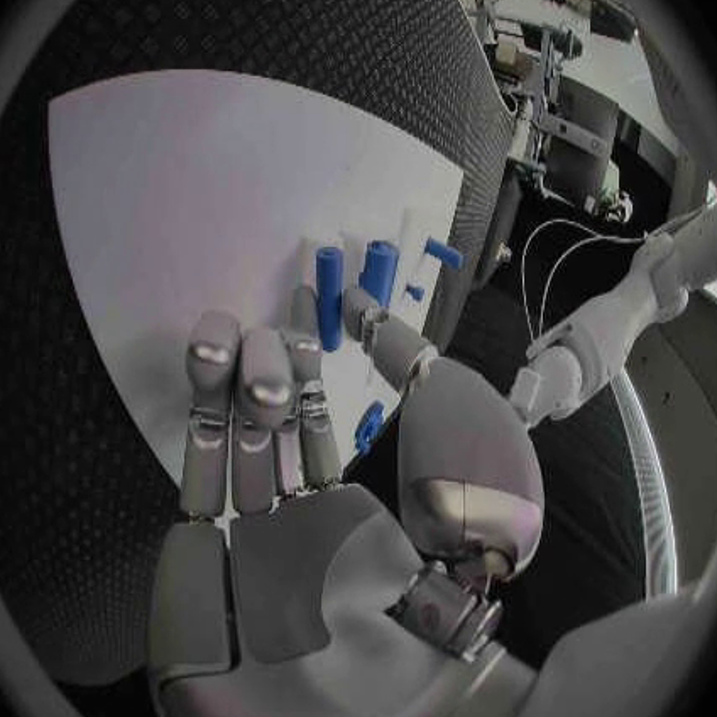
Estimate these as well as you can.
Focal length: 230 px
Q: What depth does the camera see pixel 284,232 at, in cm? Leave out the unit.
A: 10.7
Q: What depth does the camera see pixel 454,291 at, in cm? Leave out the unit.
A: 50.1
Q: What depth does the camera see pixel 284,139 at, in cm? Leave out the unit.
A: 8.3
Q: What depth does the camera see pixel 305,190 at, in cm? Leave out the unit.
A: 10.4
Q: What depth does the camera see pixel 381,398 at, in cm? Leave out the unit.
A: 36.3
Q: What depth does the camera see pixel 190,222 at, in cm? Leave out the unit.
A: 6.9
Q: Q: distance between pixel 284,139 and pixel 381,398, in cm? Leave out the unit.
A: 31.9
